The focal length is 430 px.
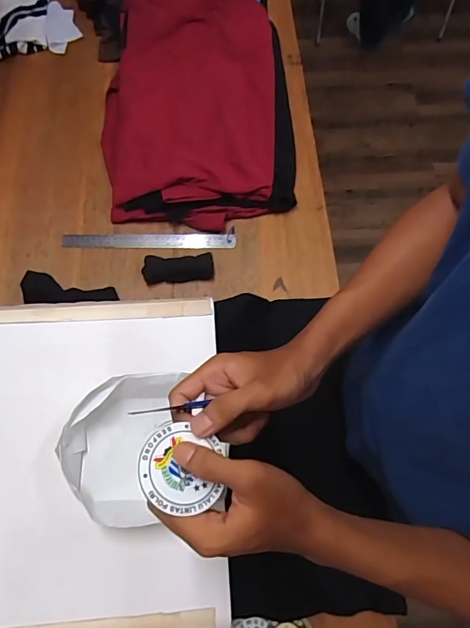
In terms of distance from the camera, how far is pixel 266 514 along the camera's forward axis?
0.31 metres

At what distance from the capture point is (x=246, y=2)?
958mm

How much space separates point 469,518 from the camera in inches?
13.41

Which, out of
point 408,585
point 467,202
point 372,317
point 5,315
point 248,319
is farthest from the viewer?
point 248,319

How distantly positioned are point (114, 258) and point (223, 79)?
0.46 m

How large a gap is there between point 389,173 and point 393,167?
46 mm

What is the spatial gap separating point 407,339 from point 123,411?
34.6cm

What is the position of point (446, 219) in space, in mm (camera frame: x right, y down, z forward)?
(204, -91, 416)

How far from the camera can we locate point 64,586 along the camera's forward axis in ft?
1.58

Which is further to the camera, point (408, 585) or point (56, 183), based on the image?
point (56, 183)

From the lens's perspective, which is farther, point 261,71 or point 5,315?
point 261,71

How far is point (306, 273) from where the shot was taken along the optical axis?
2.635ft

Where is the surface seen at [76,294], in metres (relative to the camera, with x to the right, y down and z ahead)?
(-0.285, -0.034, 0.771)

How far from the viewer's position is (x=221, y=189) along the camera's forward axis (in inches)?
31.56

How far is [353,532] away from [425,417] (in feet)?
0.41

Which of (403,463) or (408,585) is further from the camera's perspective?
(403,463)

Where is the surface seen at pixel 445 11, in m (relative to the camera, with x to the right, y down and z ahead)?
(1.072, -1.540, 2.188)

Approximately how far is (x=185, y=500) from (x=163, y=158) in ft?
2.19

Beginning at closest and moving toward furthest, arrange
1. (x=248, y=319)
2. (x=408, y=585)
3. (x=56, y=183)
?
(x=408, y=585), (x=248, y=319), (x=56, y=183)

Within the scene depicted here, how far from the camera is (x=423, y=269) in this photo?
0.42m

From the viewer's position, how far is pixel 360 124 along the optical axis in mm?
1954

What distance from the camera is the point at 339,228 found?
1724mm

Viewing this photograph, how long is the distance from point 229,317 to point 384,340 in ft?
1.01
